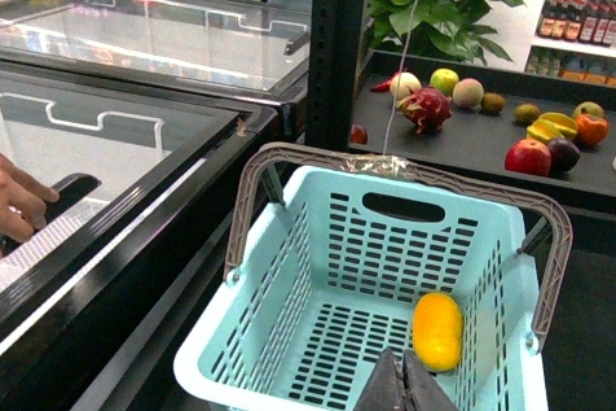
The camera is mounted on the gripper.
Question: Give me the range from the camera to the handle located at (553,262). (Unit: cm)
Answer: In this image, the depth of the handle located at (553,262) is roughly 42.2 cm.

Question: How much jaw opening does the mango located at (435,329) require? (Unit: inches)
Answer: The mango located at (435,329) is approximately 2.5 in in width.

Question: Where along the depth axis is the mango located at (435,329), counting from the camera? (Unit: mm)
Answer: The distance from the camera to the mango located at (435,329) is 647 mm.

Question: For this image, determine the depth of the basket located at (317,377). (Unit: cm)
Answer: In this image, the depth of the basket located at (317,377) is roughly 63.4 cm.

